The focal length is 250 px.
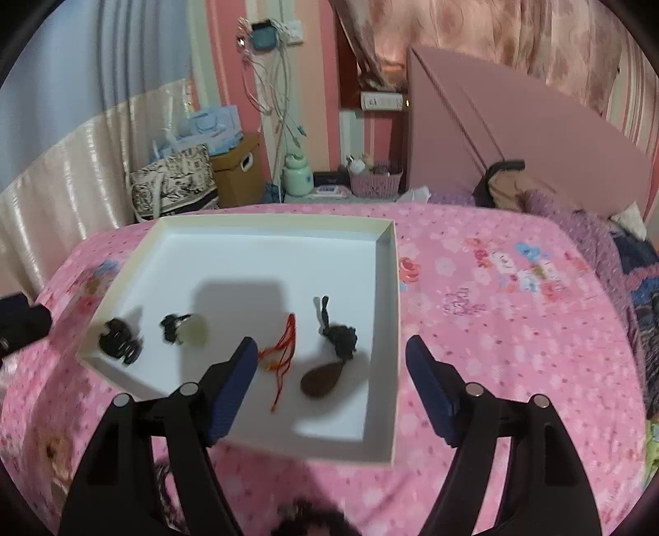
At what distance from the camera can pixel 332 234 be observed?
295mm

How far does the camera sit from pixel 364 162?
85.9 cm

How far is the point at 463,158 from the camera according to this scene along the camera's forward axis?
2.383 feet

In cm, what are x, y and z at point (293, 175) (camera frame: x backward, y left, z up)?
(-87.2, 13.5, 34.3)

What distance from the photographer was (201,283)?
26.5 centimetres

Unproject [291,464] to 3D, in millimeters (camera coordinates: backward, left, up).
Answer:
(-146, 29, -142)

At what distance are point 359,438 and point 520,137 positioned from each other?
1029 millimetres

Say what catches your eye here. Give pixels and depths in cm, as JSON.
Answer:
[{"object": "white tray", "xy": [387, 313], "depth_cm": 21.8}, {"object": "cardboard box", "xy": [239, 173], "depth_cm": 74.2}]

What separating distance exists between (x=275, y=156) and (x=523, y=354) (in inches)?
38.49

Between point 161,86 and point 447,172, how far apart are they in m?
1.07

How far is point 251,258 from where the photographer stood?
0.29 meters

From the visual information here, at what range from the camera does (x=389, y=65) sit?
657 millimetres

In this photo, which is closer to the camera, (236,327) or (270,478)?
(270,478)

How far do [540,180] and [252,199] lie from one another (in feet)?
3.75

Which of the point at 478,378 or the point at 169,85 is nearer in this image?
the point at 478,378

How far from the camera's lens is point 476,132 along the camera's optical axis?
2.168ft

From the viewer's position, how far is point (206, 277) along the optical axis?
0.27 meters

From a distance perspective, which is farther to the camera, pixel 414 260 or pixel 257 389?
pixel 414 260
